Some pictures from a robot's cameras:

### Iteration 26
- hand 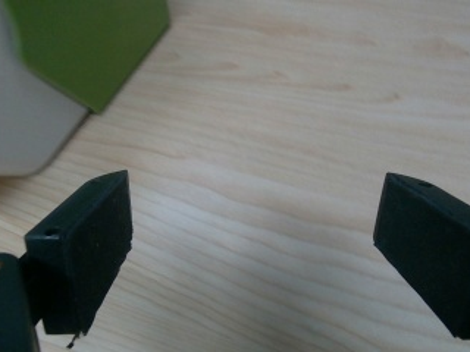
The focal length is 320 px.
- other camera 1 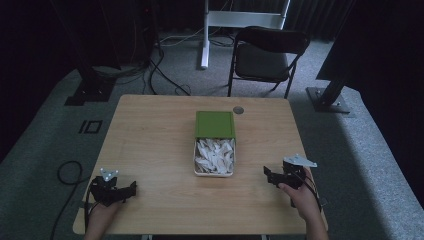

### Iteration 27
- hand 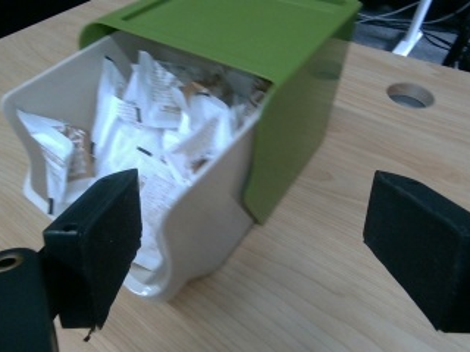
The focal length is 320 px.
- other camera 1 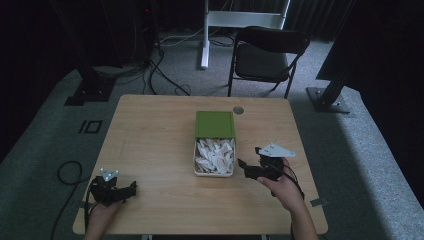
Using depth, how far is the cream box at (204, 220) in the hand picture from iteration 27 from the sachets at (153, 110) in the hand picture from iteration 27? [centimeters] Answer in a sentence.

Between the cream box at (204, 220) in the hand picture from iteration 27 and the sachets at (153, 110) in the hand picture from iteration 27, the distance is 8.5 centimetres.

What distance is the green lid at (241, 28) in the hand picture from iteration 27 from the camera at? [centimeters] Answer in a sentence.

The green lid at (241, 28) in the hand picture from iteration 27 has a depth from the camera of 20.2 centimetres.

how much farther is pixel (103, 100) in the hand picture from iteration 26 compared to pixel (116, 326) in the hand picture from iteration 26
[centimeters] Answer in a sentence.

Relative to pixel (116, 326) in the hand picture from iteration 26, pixel (103, 100) in the hand picture from iteration 26 is further back by 7.6 centimetres.

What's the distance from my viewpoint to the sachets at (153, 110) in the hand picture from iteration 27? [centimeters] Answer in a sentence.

The sachets at (153, 110) in the hand picture from iteration 27 lies at roughly 20.6 centimetres from the camera.

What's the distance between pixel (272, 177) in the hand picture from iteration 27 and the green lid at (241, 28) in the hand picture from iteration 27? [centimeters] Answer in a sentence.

distance from pixel (272, 177) in the hand picture from iteration 27 to the green lid at (241, 28) in the hand picture from iteration 27 is roughly 9.8 centimetres

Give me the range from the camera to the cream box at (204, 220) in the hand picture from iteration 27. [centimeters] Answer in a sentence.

The range from the camera to the cream box at (204, 220) in the hand picture from iteration 27 is 16.9 centimetres.

